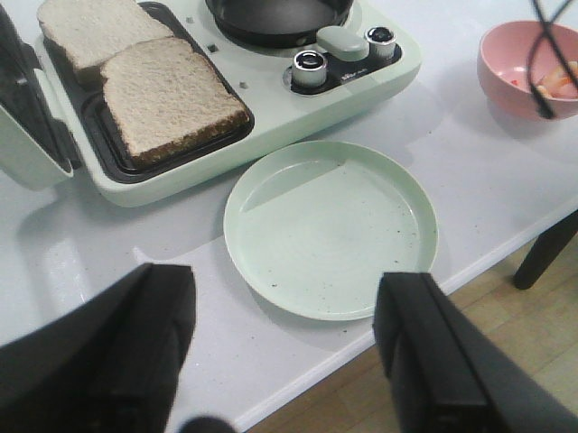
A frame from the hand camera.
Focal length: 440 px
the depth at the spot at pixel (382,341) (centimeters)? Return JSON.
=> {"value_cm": 10.6}
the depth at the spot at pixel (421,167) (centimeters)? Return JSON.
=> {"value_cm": 45.1}
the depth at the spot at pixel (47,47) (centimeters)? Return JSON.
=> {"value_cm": 44.4}
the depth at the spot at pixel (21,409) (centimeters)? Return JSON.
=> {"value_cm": 6.1}
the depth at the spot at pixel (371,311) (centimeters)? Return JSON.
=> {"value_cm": 34.7}
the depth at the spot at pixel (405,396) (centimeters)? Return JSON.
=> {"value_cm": 8.8}
